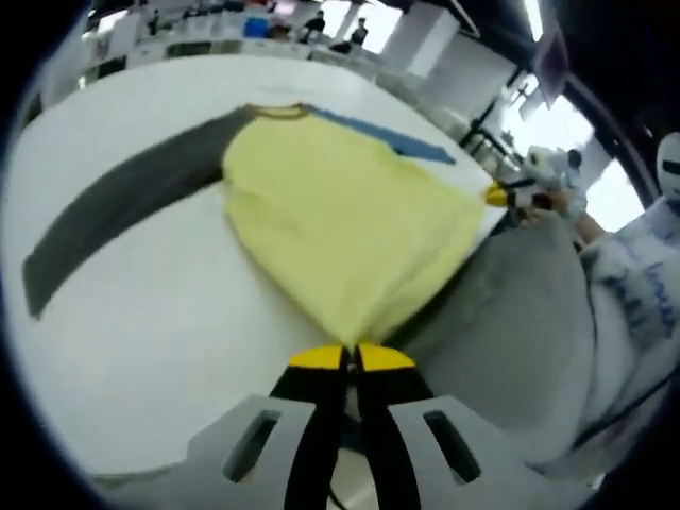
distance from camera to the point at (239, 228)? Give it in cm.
18.8
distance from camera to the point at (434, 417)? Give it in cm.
5.4
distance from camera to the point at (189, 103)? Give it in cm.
28.7
